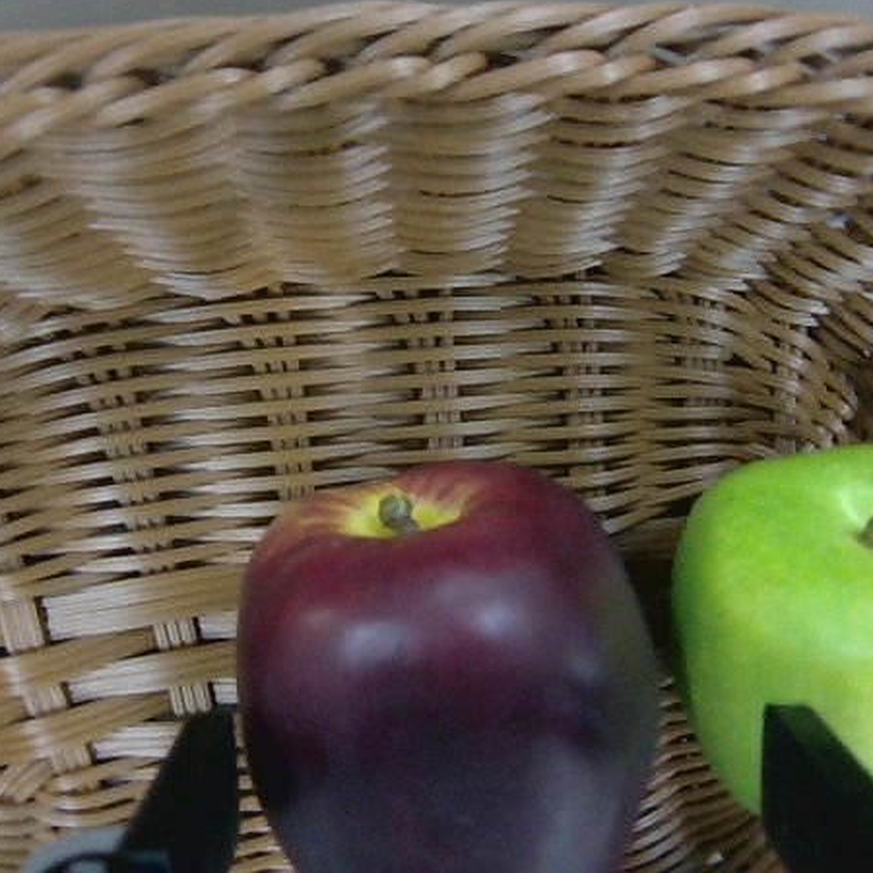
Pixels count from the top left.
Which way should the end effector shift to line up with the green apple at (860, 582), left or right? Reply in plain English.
The side of the gripper that the green apple at (860, 582) is on is the right.
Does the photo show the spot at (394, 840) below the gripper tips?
Yes.
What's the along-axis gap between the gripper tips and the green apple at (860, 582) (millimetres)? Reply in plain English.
Projected onto the approach axis, the distance from the fingertips to the green apple at (860, 582) comes to 6 mm.
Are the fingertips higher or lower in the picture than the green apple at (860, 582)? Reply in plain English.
In the picture, the fingertips appear lower than the green apple at (860, 582).
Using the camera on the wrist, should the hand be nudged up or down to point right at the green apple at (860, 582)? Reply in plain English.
For the fingers to point right at the green apple at (860, 582), the wrist-cam view says move up.
